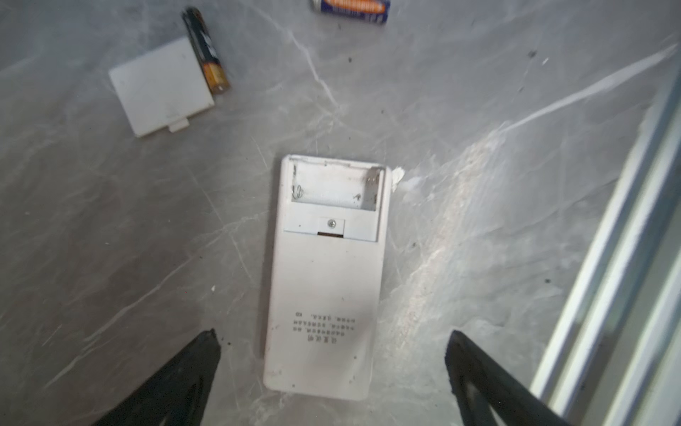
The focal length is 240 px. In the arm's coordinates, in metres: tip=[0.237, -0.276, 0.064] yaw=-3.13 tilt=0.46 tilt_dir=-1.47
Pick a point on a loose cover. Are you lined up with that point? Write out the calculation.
Loose cover: pixel (160, 87)
Going straight down, the gripper lands at: (332, 310)
Offset right in the image ≈ -0.100 m
Offset up in the image ≈ 0.116 m
Image right, in the arm's axes = (cos(yaw), sin(yaw)) = (cos(-3.13), sin(-3.13)) = (-1.000, -0.012)
Image up, in the arm's axes = (-sin(yaw), cos(yaw)) = (0.012, -1.000)
Move = offset right * image right + offset up * image up = -0.100 * (-1.000, -0.012) + 0.116 * (0.012, -1.000) = (0.101, -0.115) m
Target = tip + move = (0.237, -0.276) + (0.101, -0.115) = (0.338, -0.391) m
Length of the move = sqrt(0.101^2 + (-0.115)^2) = 0.153 m
Lined up (within 0.02 m)? 0.153 >= 0.02, so no
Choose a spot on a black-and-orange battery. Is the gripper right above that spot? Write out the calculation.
Black-and-orange battery: pixel (206, 48)
Going straight down, the gripper lands at: (332, 310)
Offset right in the image ≈ -0.069 m
Offset up in the image ≈ 0.135 m
Image right, in the arm's axes = (cos(yaw), sin(yaw)) = (cos(-3.13), sin(-3.13)) = (-1.000, -0.012)
Image up, in the arm's axes = (-sin(yaw), cos(yaw)) = (0.012, -1.000)
Move = offset right * image right + offset up * image up = -0.069 * (-1.000, -0.012) + 0.135 * (0.012, -1.000) = (0.071, -0.134) m
Target = tip + move = (0.237, -0.276) + (0.071, -0.134) = (0.308, -0.410) m
Length of the move = sqrt(0.071^2 + (-0.134)^2) = 0.152 m
Lined up (within 0.02 m)? 0.152 >= 0.02, so no
